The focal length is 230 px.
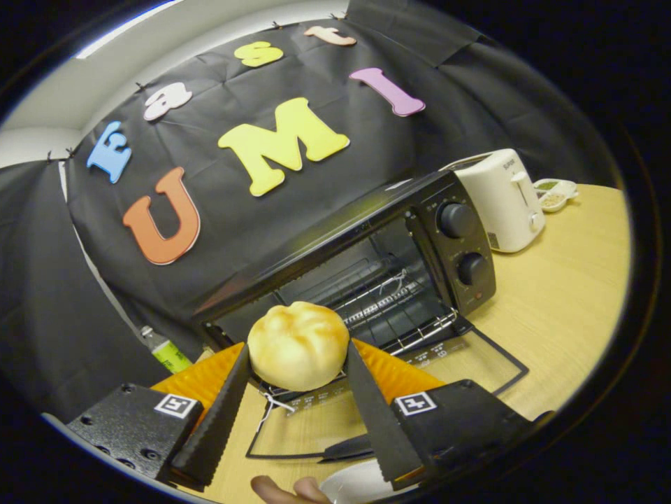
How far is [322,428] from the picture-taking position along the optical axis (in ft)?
0.541

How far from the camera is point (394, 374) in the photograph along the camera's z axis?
3.79 inches

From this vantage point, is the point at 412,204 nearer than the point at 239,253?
Yes

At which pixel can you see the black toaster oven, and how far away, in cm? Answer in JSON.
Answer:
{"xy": [377, 258], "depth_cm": 39.9}

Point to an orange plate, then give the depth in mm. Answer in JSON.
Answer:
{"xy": [205, 374], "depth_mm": 85}

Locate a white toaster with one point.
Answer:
[506, 199]

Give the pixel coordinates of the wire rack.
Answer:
(398, 308)

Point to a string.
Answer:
(274,402)

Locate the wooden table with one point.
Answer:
(551,308)

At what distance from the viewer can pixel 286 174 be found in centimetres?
58.1

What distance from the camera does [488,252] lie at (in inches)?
7.19

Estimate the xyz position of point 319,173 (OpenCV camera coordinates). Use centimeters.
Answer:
(-3.6, -23.9, 57.9)

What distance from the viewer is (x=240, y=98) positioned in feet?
1.855

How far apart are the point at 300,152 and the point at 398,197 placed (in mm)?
502

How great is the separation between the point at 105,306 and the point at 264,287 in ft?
2.587

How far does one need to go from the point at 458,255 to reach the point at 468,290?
0.042 m

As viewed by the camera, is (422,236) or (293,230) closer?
(422,236)

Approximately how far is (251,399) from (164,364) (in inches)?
8.94

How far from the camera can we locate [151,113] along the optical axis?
0.513 meters

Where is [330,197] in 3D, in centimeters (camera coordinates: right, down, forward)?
(-0.9, -16.1, 57.9)

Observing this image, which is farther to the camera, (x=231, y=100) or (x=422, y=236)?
(x=231, y=100)

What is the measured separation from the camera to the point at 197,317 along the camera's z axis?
19.0 centimetres

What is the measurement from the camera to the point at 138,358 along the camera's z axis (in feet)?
1.507
